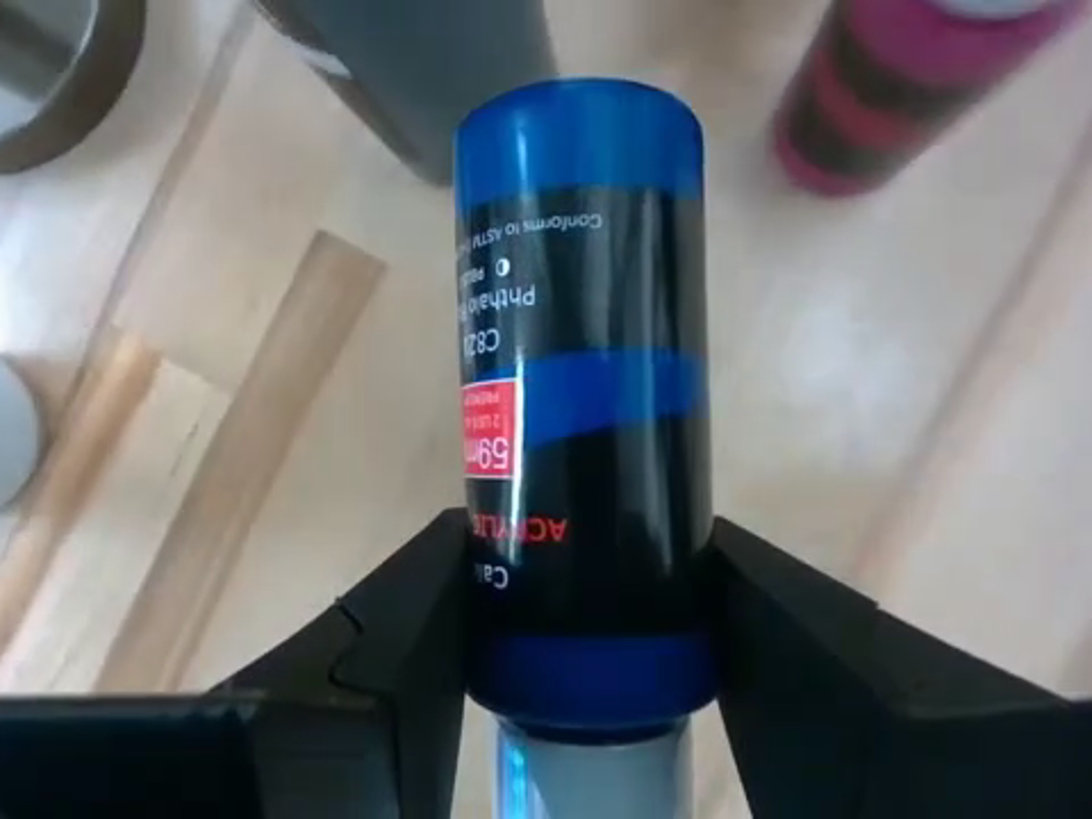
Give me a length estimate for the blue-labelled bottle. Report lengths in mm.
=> 77 mm
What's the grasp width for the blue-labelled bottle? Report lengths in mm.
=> 30 mm
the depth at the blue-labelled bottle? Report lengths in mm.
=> 86 mm
